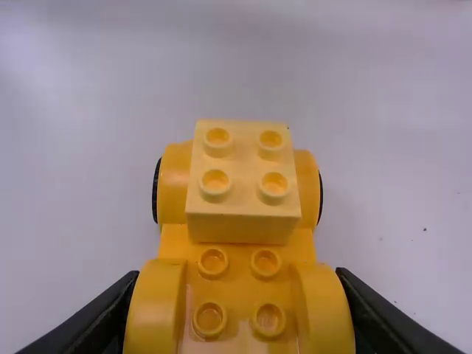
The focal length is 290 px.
- What about the block at (243, 200), within 2cm of the jaw tips? True or false?
= False
